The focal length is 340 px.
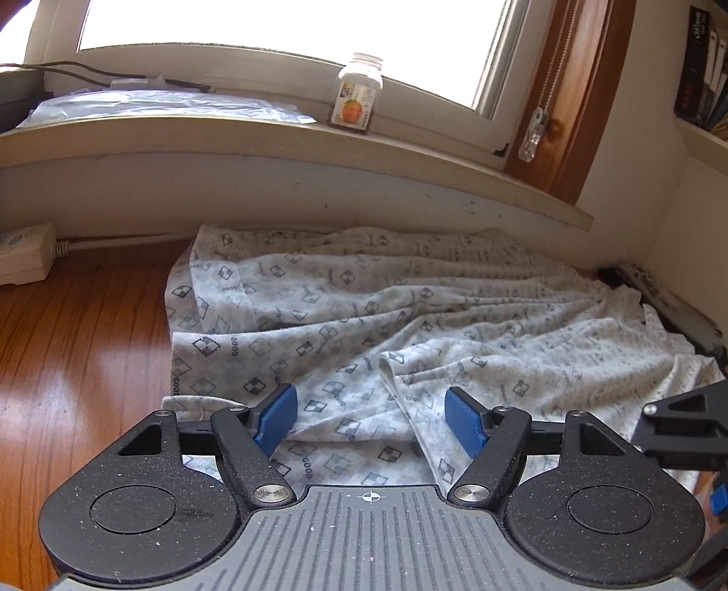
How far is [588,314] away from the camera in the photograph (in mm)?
366

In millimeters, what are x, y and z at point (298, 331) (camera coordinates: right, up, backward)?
(-40, -11, -181)

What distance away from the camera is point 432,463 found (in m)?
0.15

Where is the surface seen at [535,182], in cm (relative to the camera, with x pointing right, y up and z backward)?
(25.5, 19.9, -46.0)

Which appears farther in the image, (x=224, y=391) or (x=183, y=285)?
(x=183, y=285)

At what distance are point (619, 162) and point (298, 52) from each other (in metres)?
0.57

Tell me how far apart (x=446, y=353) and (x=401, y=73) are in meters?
0.39

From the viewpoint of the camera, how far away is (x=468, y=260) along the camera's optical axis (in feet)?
1.23

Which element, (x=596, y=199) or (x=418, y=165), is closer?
(x=418, y=165)

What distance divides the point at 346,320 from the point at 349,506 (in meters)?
0.16

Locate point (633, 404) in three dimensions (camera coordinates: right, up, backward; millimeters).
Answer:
(229, -82, -224)

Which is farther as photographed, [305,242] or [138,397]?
[305,242]

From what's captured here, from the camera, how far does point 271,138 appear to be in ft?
0.76

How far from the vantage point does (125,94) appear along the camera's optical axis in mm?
191

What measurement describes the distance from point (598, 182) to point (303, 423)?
1.969ft

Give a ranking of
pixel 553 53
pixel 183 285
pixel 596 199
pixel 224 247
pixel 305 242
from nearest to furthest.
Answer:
pixel 183 285, pixel 224 247, pixel 305 242, pixel 553 53, pixel 596 199

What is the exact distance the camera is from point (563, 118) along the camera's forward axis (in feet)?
1.28

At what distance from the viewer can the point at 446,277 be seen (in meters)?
0.31

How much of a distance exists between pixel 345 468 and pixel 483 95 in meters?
0.54

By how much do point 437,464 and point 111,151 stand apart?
29.6cm

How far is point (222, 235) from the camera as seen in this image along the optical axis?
0.751ft

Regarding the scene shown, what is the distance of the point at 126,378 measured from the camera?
0.459 feet

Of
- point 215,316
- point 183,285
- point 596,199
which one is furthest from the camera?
point 596,199
